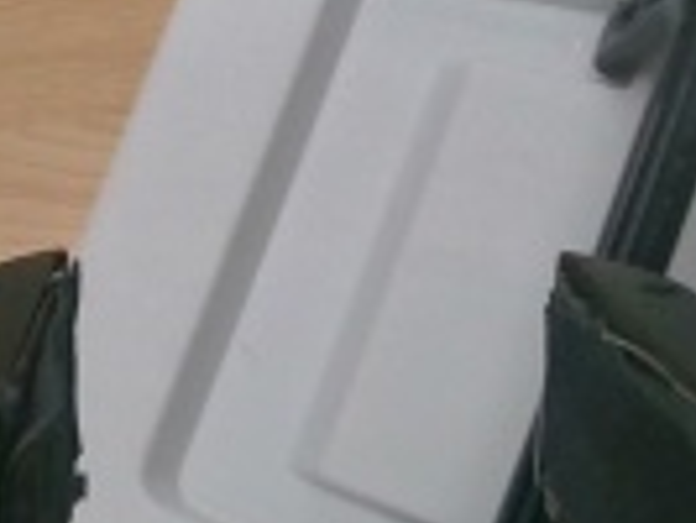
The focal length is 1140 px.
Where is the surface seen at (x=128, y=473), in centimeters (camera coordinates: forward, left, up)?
(20.6, 4.1, -3.9)

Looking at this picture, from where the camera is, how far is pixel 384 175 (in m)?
0.21

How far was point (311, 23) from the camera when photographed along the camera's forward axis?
215mm

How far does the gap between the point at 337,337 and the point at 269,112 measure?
45 millimetres

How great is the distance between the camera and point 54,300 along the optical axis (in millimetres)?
92

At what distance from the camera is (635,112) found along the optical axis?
19.4 cm

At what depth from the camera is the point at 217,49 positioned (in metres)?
0.22

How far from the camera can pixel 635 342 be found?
9.0cm

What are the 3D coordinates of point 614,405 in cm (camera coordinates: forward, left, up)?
(9.0, -2.0, -1.1)

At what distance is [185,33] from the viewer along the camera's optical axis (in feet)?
0.73

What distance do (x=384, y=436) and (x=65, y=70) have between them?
0.13 m

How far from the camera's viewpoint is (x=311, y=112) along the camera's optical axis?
8.46 inches

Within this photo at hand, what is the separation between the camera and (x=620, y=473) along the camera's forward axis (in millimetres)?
90

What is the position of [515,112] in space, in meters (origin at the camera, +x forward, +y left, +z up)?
(0.202, -0.028, 0.026)
